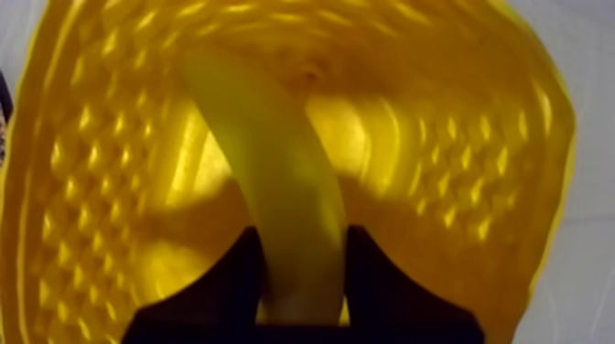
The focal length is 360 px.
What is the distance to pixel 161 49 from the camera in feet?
0.468

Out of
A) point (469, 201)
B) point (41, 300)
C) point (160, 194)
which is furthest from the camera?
point (160, 194)

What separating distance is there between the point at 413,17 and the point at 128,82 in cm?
12.1

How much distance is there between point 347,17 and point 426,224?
11.3 centimetres

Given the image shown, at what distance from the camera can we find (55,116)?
9.5 cm

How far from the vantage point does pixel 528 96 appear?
4.62 inches

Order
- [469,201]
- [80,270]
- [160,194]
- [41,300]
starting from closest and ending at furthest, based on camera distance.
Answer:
1. [41,300]
2. [80,270]
3. [469,201]
4. [160,194]

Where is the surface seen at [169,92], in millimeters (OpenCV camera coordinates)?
(-75, -41, 167)

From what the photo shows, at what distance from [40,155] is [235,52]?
11.5 centimetres

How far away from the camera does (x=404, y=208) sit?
0.196 meters

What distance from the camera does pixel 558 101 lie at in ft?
0.355

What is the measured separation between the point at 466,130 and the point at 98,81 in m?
0.161

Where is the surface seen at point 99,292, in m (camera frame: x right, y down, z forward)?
(-0.108, 0.059, 0.144)

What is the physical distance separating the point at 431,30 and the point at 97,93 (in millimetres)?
134

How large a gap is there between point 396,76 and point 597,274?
266mm

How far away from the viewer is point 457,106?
0.518 feet

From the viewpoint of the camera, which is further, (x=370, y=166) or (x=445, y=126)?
(x=370, y=166)

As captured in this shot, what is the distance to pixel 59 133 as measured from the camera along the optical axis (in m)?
0.100

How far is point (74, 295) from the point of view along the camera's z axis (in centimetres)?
12.5

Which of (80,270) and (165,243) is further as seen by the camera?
(165,243)

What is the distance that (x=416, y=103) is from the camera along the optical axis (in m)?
0.183

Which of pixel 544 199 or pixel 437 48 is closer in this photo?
pixel 544 199

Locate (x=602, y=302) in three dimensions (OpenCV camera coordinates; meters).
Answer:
(0.278, 0.126, 0.248)
